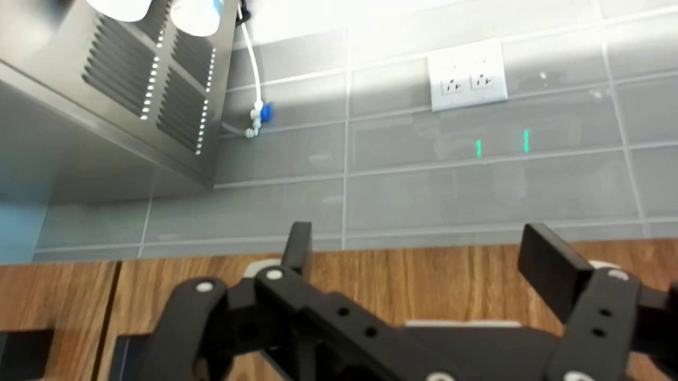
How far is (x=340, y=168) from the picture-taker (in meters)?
0.65

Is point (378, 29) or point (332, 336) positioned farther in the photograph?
point (378, 29)

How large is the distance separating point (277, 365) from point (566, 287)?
3.76 inches

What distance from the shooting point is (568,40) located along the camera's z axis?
0.59 metres

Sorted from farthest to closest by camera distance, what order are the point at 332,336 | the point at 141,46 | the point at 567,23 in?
the point at 567,23 → the point at 141,46 → the point at 332,336

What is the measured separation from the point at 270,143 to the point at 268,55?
0.19 metres

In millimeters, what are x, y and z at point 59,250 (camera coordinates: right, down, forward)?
(-571, 119, 786)

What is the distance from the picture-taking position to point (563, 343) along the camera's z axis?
7.9 centimetres

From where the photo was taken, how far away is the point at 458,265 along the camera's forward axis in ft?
0.71

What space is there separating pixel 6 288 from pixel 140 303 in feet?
0.46

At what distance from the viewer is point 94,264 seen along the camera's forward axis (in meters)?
0.30

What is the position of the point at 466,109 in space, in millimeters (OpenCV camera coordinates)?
(196, -129, 607)

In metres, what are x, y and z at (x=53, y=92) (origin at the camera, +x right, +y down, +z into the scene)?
(-0.291, -0.101, 0.393)

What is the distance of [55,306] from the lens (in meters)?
0.30

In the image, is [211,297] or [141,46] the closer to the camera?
[211,297]

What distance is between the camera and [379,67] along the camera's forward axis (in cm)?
67.8

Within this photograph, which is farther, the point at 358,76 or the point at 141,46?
the point at 358,76

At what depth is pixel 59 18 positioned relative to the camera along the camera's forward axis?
1.314 ft

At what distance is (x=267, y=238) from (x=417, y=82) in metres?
0.36

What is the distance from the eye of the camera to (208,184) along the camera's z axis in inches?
25.12

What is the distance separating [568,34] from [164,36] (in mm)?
596

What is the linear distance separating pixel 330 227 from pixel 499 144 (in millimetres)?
285

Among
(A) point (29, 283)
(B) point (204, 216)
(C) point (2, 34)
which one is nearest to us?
(A) point (29, 283)
